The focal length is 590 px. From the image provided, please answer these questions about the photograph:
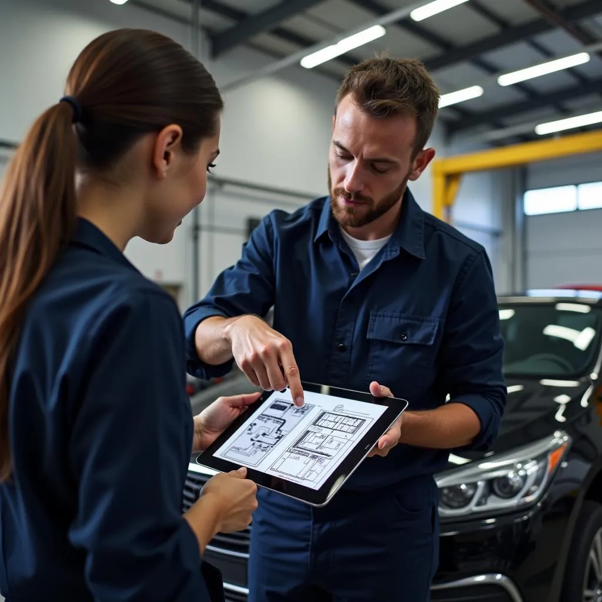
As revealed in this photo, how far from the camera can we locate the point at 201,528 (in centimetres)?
79

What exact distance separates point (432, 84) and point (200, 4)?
7018 mm

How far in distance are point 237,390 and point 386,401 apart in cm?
181

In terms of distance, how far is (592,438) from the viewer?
85.4 inches

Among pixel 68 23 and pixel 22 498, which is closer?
pixel 22 498

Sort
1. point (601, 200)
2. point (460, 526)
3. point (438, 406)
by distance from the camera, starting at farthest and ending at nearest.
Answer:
point (601, 200) > point (460, 526) > point (438, 406)

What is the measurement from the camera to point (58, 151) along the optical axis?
2.44 feet

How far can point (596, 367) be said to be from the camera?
2576 mm

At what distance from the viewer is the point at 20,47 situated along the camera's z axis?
6488mm

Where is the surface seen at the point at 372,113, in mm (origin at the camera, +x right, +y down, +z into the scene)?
(168, -441, 1396)

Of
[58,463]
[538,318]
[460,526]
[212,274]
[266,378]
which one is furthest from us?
[212,274]

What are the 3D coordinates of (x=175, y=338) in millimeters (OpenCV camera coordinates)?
(-155, 47, 734)

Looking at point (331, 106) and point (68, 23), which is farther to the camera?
point (331, 106)

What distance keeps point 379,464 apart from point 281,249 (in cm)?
57

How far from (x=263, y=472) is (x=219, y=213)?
24.9 feet

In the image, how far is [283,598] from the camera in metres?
1.36

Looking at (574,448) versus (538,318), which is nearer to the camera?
(574,448)

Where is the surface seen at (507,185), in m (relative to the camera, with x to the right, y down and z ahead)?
(5.04, -2.82, 14.52)

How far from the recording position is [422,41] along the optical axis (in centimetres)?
888

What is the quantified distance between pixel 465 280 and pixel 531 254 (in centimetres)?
1403

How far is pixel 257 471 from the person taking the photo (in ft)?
3.67

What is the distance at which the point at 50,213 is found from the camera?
2.42ft

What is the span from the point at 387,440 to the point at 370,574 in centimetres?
41
